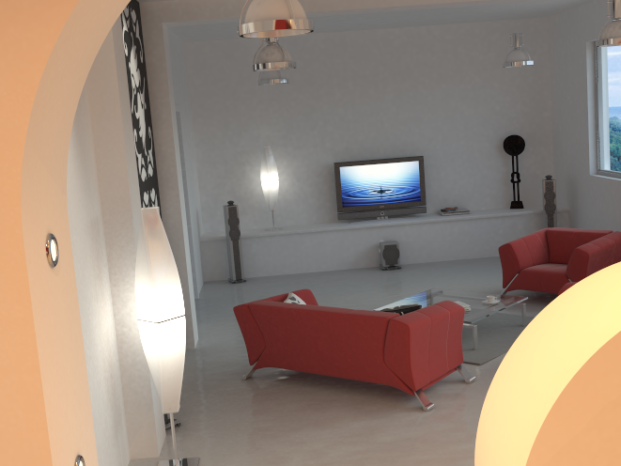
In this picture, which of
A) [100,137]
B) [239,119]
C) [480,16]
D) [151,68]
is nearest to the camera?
[100,137]

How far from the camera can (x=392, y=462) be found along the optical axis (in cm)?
546

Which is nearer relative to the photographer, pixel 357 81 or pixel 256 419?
pixel 256 419

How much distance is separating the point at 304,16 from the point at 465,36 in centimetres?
902

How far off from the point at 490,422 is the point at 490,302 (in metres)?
5.68

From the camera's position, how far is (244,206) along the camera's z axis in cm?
1279

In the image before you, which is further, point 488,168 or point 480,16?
point 488,168

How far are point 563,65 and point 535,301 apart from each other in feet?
14.2

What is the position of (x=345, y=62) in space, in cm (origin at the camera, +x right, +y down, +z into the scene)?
(53, -257, 1257)

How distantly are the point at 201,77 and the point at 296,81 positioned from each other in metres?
1.42

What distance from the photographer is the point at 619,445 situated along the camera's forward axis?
2408 mm

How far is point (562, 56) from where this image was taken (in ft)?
39.9

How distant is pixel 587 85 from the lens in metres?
11.3

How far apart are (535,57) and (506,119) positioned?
103cm

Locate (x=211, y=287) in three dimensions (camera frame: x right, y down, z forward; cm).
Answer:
(-139, 78, 1178)

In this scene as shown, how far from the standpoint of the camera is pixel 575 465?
7.91ft

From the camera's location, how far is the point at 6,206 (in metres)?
2.24

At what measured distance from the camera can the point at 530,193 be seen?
42.5 ft

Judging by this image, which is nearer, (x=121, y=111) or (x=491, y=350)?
(x=121, y=111)

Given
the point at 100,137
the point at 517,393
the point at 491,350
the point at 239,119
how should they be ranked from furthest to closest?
the point at 239,119 > the point at 491,350 > the point at 100,137 > the point at 517,393

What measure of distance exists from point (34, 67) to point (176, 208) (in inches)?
248

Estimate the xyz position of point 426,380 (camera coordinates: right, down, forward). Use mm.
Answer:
(915, 1154, 6511)

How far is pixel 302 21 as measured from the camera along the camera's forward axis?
13.2 feet
